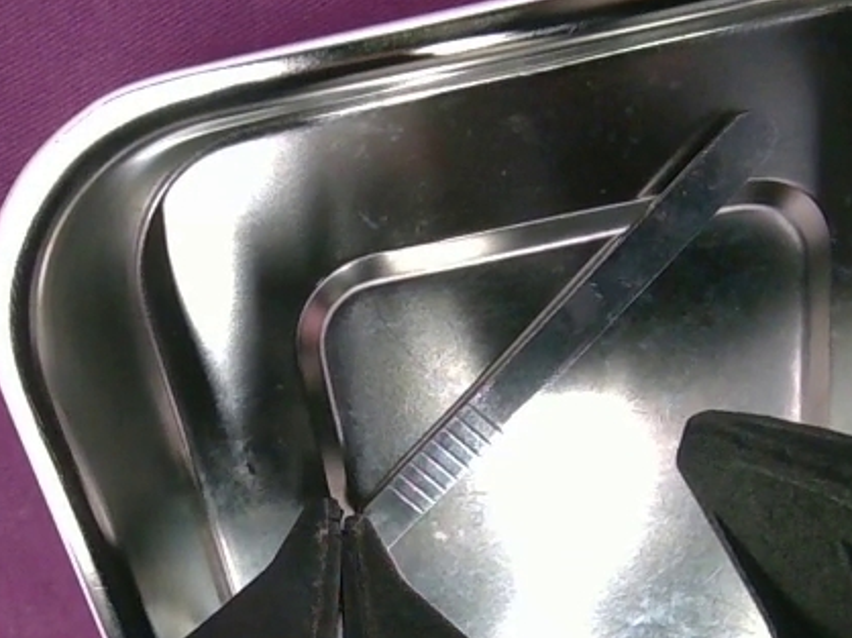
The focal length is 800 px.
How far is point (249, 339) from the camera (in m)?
0.142
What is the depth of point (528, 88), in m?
0.126
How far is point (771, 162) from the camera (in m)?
0.132
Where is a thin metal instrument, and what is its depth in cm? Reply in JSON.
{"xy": [639, 255], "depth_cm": 13.7}
